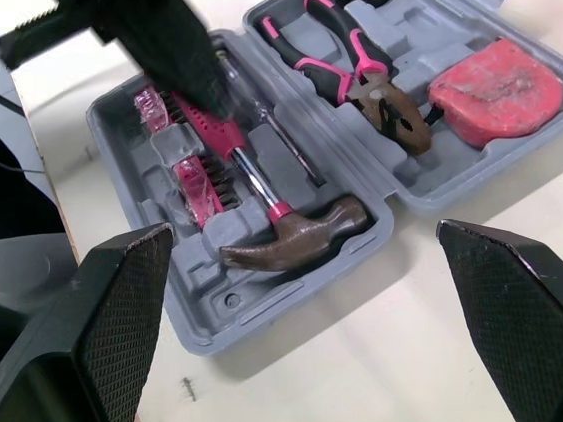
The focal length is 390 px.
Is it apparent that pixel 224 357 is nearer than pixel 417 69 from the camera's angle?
Yes

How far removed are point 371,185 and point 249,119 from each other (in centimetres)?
9.3

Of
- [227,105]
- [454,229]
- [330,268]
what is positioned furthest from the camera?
[330,268]

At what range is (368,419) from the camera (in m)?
0.17

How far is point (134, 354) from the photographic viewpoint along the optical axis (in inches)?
2.92

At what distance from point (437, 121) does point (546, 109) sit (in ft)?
0.17

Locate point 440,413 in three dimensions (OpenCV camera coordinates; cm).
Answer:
(6.9, 8.8, 17.1)

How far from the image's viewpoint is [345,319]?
0.20 m

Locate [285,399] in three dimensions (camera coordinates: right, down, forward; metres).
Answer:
(0.002, 0.089, 0.185)

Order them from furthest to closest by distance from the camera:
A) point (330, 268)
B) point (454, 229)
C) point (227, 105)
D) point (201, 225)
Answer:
point (201, 225) → point (330, 268) → point (227, 105) → point (454, 229)

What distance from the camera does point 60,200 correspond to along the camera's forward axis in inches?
10.50

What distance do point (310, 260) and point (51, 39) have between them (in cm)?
15.5

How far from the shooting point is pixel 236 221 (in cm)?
21.0

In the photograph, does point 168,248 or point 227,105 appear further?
point 227,105

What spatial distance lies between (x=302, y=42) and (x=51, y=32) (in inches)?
6.35

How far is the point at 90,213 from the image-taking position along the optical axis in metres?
0.26

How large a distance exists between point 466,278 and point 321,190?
0.410 ft

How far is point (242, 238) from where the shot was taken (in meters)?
0.20

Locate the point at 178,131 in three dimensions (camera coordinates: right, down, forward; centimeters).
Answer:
(-6.6, -5.1, 24.6)

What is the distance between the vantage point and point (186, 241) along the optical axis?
217mm

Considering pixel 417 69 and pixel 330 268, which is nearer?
pixel 330 268

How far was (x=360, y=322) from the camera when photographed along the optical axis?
194mm
